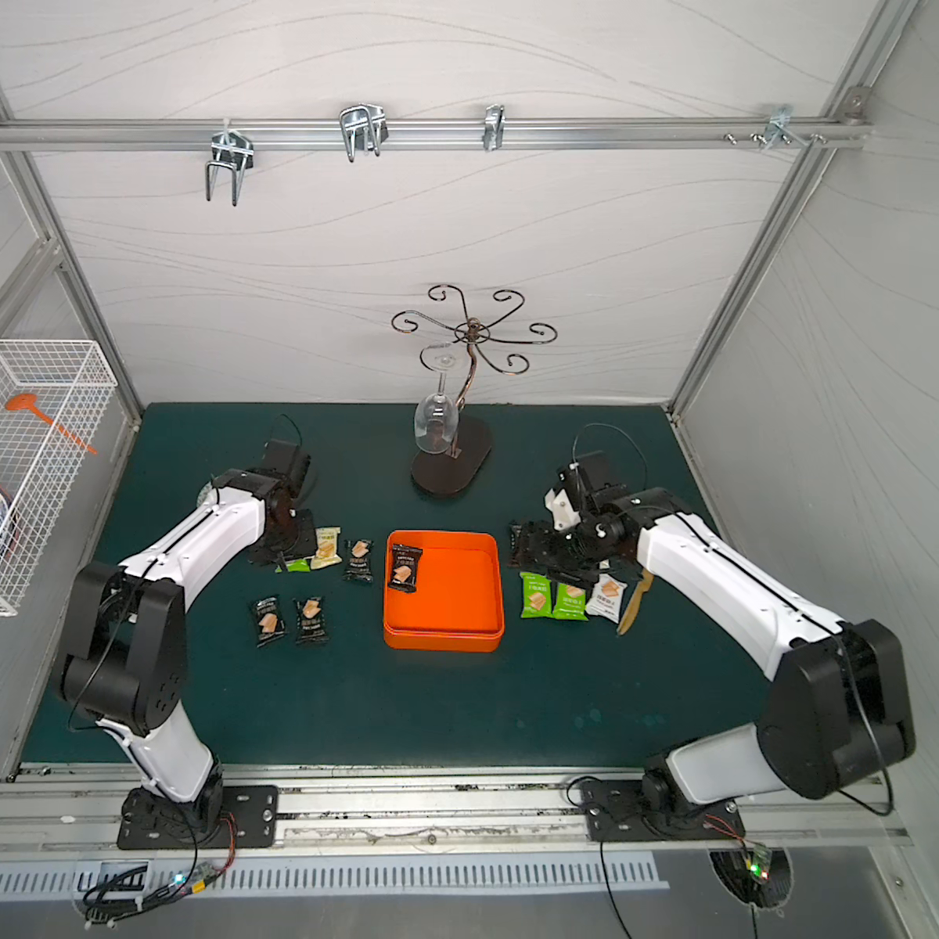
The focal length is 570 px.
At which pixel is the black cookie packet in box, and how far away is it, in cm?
(271, 626), 90.4 cm
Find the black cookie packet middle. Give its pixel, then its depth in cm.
(311, 631), 90.3 cm
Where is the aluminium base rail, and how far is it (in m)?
(512, 818), 0.762 m
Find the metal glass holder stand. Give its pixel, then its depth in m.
(471, 446), 1.144 m
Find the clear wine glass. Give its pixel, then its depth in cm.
(437, 414), 89.9 cm
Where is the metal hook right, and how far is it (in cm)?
(777, 129), 78.1 cm
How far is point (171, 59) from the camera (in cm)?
77.8
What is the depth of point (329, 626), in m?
0.915
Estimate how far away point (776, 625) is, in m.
0.469
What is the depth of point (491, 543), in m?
0.965
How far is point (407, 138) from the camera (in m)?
0.816
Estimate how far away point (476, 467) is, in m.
1.122
